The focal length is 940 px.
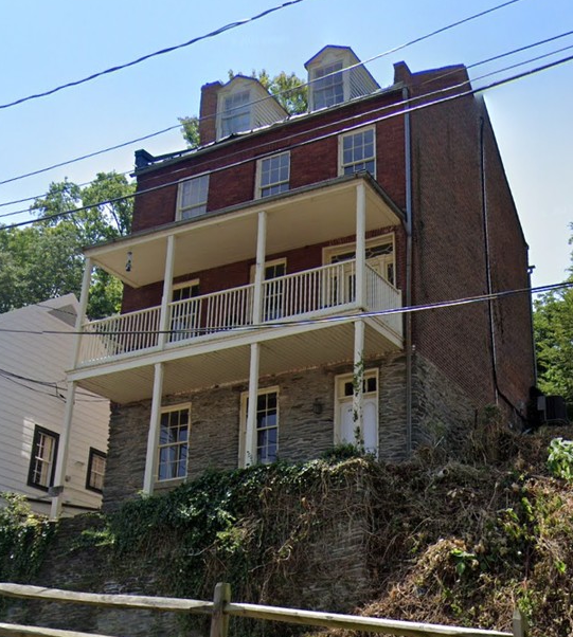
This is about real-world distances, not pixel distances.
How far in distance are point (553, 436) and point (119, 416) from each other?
32.4ft

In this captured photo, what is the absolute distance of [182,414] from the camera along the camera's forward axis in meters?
20.9

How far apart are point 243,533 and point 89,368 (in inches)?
279

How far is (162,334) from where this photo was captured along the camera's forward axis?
19397mm

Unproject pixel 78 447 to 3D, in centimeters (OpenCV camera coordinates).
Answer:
(-552, 342, 2504)

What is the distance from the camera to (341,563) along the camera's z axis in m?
13.4

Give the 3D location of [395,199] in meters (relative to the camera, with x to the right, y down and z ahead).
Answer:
(2.31, -2.52, 19.97)

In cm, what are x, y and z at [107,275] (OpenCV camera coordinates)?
(-725, -174, 3814)

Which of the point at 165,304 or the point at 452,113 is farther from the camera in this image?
the point at 452,113

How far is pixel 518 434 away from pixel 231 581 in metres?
5.74

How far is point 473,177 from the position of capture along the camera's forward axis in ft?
78.6

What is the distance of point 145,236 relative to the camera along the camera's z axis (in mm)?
20447

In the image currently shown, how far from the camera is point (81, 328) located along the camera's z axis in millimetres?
20438

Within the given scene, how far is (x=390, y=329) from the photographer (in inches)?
701

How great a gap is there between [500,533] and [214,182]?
13262 mm

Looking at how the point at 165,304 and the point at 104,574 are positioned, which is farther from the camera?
the point at 165,304

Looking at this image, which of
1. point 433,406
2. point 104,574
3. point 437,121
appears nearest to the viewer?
point 104,574

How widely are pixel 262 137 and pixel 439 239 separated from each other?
5.28m

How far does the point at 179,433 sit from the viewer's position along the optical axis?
20752 mm

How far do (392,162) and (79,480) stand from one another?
1170 centimetres

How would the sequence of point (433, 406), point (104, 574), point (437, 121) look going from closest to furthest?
point (104, 574), point (433, 406), point (437, 121)

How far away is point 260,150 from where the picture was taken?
22.8 meters
